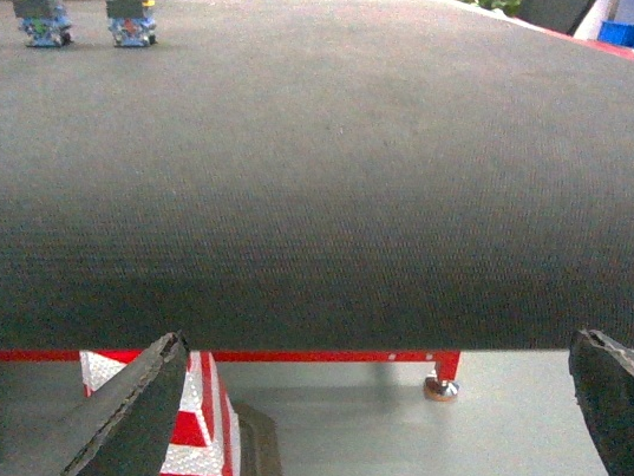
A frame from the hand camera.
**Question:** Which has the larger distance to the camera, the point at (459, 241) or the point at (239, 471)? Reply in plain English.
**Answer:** The point at (239, 471) sits farther back.

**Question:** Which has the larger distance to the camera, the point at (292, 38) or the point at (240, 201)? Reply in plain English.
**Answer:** The point at (292, 38) sits farther back.

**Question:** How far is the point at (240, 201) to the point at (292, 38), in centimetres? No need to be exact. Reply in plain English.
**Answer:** Looks like 38 cm.

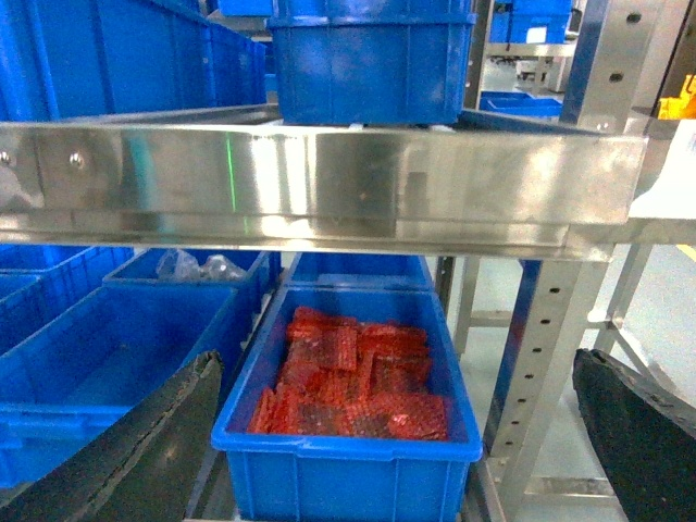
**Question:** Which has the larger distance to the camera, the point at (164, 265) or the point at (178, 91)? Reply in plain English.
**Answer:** The point at (164, 265) sits farther back.

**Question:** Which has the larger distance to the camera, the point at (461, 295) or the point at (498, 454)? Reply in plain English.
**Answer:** The point at (461, 295) sits farther back.

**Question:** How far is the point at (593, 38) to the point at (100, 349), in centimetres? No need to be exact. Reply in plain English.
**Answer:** Looks like 105 cm.

